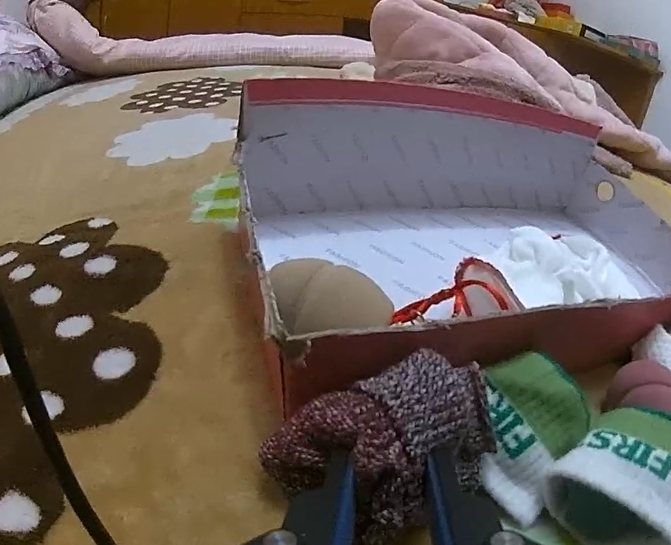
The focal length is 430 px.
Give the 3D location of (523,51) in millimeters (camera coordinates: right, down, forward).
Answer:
(277, -362, 565)

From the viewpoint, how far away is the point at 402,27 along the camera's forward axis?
51.7 cm

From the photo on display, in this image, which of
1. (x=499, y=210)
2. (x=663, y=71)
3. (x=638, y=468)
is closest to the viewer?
(x=638, y=468)

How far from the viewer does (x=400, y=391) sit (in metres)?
0.112

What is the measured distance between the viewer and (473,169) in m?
0.296

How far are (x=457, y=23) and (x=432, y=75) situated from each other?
0.346 feet

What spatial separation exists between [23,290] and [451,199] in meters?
0.297

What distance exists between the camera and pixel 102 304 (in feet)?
0.661

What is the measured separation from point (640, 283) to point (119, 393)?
0.335m

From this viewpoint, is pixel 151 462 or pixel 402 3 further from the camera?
pixel 402 3

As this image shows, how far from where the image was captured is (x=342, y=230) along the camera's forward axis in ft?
0.874

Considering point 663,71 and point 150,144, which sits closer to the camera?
point 150,144

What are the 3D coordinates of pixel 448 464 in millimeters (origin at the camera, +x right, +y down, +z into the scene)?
(27, 47, 95)

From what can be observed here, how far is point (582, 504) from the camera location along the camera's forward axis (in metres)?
0.107

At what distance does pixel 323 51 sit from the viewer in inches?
38.39

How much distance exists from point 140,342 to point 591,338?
204mm

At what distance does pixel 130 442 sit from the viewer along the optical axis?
137 mm

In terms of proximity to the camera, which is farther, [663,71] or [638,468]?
[663,71]

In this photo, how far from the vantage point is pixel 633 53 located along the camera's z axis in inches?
58.24

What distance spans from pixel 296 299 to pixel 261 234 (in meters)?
0.109

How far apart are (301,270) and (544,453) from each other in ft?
0.369

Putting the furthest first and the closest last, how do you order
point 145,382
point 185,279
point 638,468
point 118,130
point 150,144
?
point 118,130 > point 150,144 > point 185,279 > point 145,382 > point 638,468

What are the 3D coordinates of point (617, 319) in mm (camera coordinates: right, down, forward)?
(125, 16, 159)
